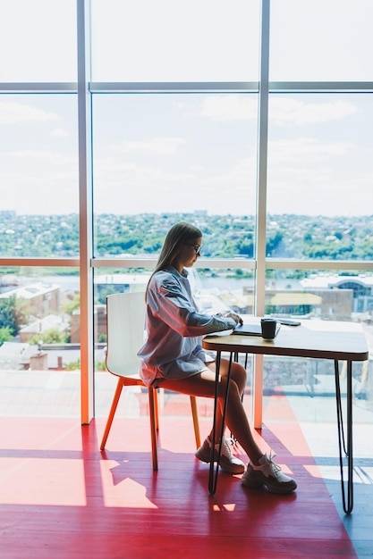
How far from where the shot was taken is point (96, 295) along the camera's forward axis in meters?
3.27

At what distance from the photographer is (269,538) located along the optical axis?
204 cm

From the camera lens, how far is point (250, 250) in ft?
10.5

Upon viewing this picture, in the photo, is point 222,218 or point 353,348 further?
point 222,218

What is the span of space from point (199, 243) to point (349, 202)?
109 centimetres

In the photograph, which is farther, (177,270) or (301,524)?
(177,270)

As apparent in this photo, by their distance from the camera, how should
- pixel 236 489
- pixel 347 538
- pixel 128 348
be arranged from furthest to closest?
pixel 128 348
pixel 236 489
pixel 347 538

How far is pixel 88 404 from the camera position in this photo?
321cm

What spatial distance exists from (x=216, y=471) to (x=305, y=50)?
239 centimetres

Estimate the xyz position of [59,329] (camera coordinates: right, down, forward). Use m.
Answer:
(-0.79, 0.32, 3.26)

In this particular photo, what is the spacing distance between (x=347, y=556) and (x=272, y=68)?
2.52 metres

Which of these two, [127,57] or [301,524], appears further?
[127,57]

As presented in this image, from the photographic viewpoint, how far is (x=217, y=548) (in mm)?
1962

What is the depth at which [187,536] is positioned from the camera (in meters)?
2.04

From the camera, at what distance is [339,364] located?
314cm

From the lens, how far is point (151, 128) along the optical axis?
3.18m

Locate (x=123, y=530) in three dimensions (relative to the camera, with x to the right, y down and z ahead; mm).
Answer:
(-248, 998, 2072)

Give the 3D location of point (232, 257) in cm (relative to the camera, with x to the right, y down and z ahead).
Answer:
(28, -13, 319)

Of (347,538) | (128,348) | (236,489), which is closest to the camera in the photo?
(347,538)

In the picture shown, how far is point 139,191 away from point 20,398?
1522 mm

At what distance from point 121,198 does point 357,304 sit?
1572 mm

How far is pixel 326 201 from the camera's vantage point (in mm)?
3135

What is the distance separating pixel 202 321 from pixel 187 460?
85 centimetres
